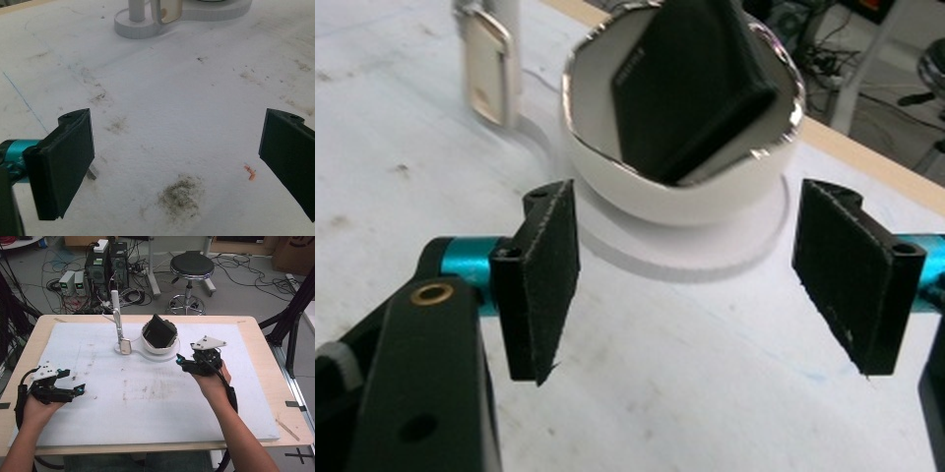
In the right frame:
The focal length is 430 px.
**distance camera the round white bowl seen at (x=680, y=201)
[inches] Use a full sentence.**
The range from the camera to the round white bowl seen at (x=680, y=201) is 8.4 inches.

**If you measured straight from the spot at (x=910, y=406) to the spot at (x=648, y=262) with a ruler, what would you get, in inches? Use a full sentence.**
Measured in 3D, the distance from the spot at (x=910, y=406) to the spot at (x=648, y=262) is 6.5 inches.

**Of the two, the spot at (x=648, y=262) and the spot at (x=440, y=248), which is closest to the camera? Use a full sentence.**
Comparing the spot at (x=648, y=262) with the spot at (x=440, y=248), the nearer to the camera is the spot at (x=440, y=248).

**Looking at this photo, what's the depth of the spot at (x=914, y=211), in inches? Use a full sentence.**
Judging by eye, the spot at (x=914, y=211) is 13.1 inches from the camera.

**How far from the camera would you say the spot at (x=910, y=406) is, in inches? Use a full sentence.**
In this image, the depth of the spot at (x=910, y=406) is roughly 9.0 inches.

